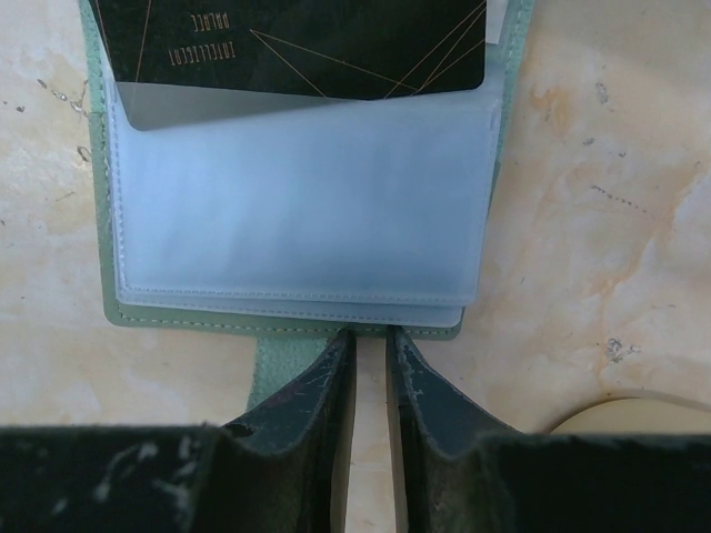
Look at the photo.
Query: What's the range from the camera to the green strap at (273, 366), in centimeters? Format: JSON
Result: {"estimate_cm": 15.4}
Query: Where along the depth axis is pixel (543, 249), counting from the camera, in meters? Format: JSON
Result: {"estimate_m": 0.145}
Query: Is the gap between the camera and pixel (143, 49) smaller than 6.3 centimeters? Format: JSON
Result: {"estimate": false}
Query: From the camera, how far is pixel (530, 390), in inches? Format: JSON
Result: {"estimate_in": 6.5}
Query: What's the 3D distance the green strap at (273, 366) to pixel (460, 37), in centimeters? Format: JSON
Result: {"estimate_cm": 10.8}
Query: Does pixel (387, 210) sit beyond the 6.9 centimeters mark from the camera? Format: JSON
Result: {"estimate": true}
